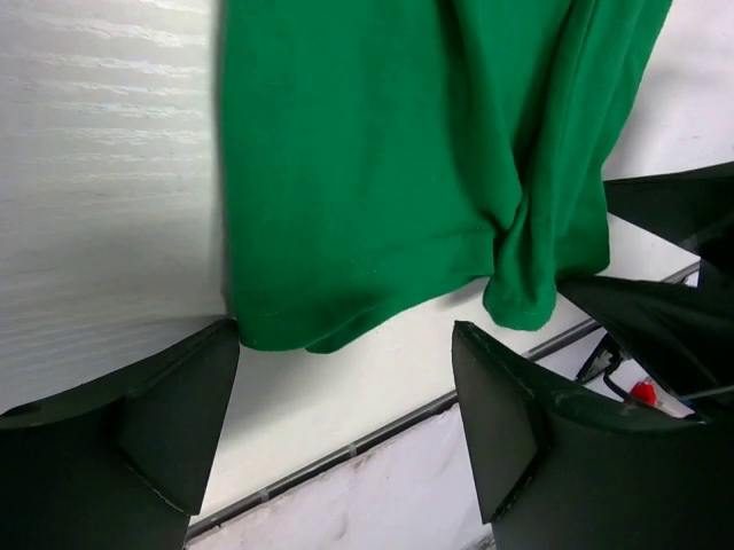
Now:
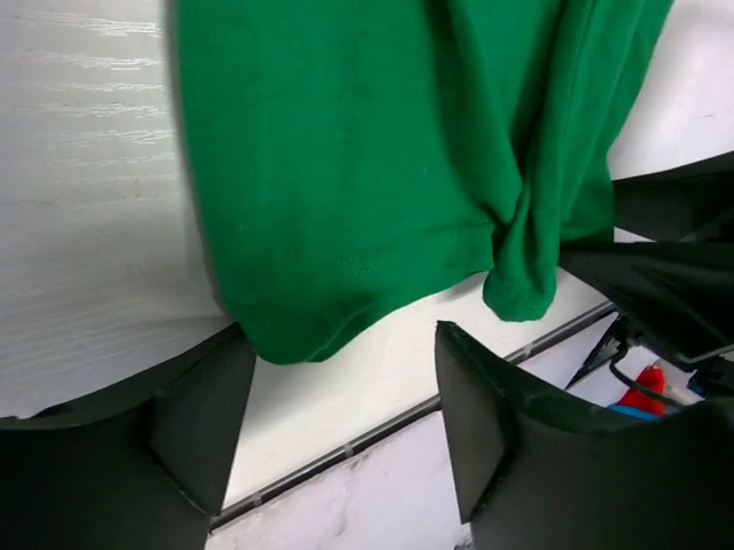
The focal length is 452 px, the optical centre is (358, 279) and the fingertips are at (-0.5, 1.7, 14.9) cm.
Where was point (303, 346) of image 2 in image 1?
[306, 337]
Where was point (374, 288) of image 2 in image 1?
[383, 287]
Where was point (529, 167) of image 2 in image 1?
[528, 177]
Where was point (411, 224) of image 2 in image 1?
[418, 228]
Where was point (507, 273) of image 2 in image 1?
[504, 278]
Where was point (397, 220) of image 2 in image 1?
[406, 224]
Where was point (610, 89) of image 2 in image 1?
[603, 108]
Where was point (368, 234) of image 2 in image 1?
[380, 236]
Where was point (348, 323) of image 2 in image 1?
[359, 320]
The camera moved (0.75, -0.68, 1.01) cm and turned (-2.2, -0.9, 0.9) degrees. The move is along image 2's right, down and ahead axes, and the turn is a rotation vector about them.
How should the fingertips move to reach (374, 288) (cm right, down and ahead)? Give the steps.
Match in image 1: (383, 287)
Lens distortion: small
Without the rotation = (383, 287) rotated by (2.2, 0.9, -0.9) degrees = (390, 269)
Shift in y = 269 - 288 = -19 px
Pixels from centre = 269 - 279 = -10 px
Depth = (focal length * move down - pixels from centre * move ahead) / shift = (452 * (-0.68) - (-10) * 1.01) / (-19) = (-307.36 - (-10.1)) / (-19) = -297.26 / (-19) = 15.6 cm
Right of the camera = (x - centre x) * depth / focal length = (374 - 358) * 15.6 / 452 = 0.6 cm
Down from the camera = (y - centre y) * depth / focal length = (288 - 279) * 15.6 / 452 = 0.3 cm
From the fingertips = (right, down, depth) - fingertips = (0.6, 0.3, 15.6) - (-0.5, 1.7, 14.9) = (1.1, -1.4, 0.7) cm
Would closing now pinch that exact spot? maybe
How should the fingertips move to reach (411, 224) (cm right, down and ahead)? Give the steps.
Match in image 1: (418, 228)
Lens distortion: small
Without the rotation = (418, 228) rotated by (2.2, 0.9, -0.9) degrees = (425, 209)
Shift in y = 209 - 224 = -15 px
Pixels from centre = 209 - 279 = -70 px
Depth = (focal length * move down - pixels from centre * move ahead) / shift = (452 * (-0.68) - (-70) * 1.01) / (-15) = (-307.36 - (-70.7)) / (-15) = -236.66 / (-15) = 15.8 cm
Right of the camera = (x - centre x) * depth / focal length = (411 - 358) * 15.8 / 452 = 1.9 cm
Down from the camera = (y - centre y) * depth / focal length = (224 - 279) * 15.8 / 452 = -1.9 cm
From the fingertips = (right, down, depth) - fingertips = (1.9, -1.9, 15.8) - (-0.5, 1.7, 14.9) = (2.4, -3.6, 0.9) cm
Would closing now pinch that exact spot? no
